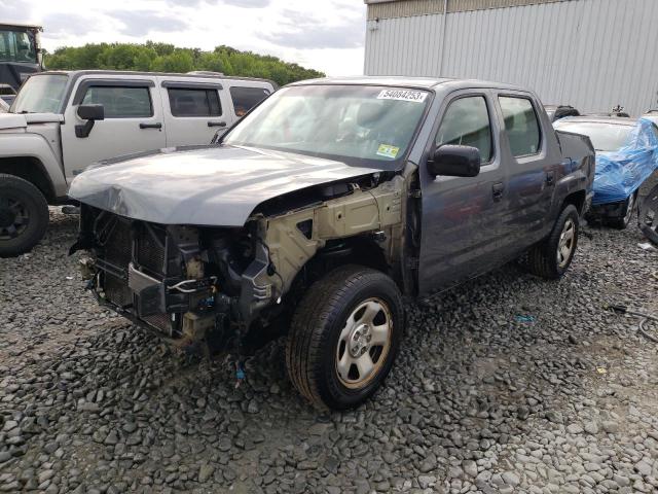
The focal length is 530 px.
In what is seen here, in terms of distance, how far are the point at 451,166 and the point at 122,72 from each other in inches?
209

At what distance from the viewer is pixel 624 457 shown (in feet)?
9.37

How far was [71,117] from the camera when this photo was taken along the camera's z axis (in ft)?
20.6

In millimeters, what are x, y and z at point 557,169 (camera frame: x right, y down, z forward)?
(2085, -707, 4836)

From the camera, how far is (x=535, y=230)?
471cm

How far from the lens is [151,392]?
3180mm

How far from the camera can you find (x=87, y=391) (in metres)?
3.16

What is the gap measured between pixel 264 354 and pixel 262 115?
1.90 meters

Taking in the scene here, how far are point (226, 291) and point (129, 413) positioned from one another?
3.19 feet

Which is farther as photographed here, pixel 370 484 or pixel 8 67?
pixel 8 67

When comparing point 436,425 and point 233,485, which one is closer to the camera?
point 233,485

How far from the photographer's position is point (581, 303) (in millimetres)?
4977

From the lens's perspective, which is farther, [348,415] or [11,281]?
[11,281]

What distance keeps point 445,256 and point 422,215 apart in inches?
18.5

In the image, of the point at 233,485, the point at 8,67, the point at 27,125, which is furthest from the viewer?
the point at 8,67

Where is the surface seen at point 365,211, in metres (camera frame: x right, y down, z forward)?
(0.21, -0.20, 3.00)

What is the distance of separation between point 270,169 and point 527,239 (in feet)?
8.67

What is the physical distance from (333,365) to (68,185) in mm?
4762

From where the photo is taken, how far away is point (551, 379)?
360 centimetres

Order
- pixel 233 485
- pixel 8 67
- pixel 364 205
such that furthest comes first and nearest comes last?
pixel 8 67 > pixel 364 205 > pixel 233 485

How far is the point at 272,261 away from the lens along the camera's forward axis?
2607mm

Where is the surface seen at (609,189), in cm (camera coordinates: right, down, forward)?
(406, -83, 769)

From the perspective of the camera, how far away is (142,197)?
2.58 metres
